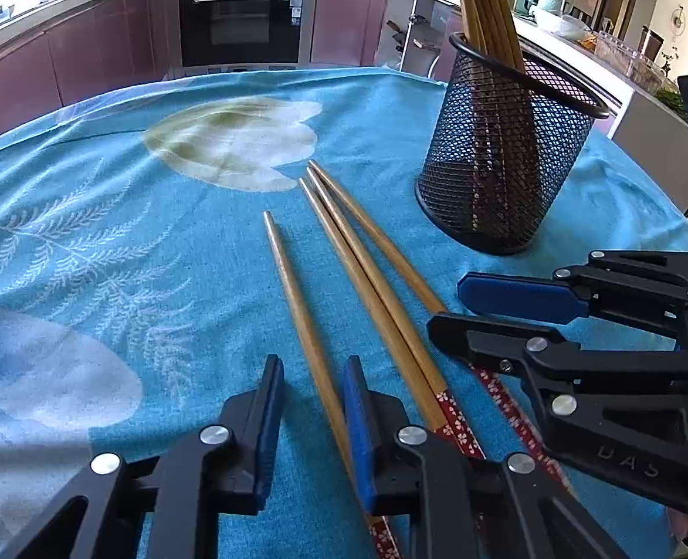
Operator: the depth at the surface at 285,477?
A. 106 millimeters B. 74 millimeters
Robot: A.
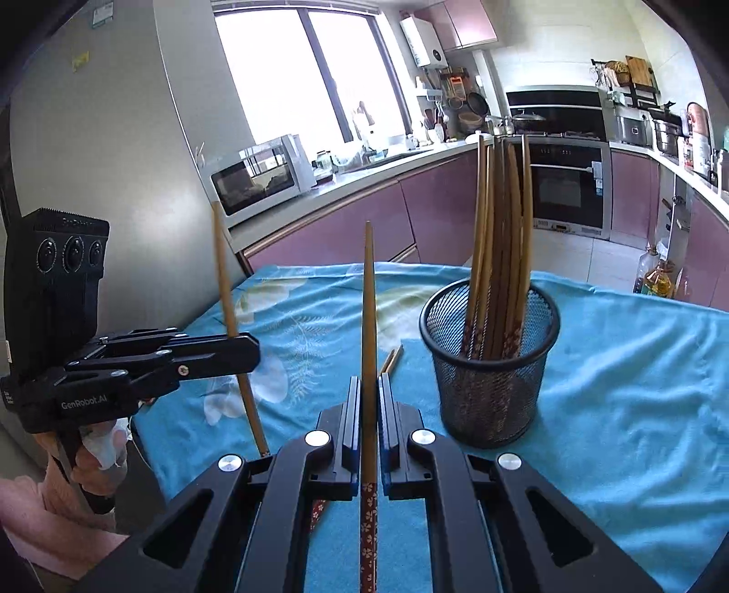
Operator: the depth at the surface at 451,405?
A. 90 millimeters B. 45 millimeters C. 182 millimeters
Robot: C.
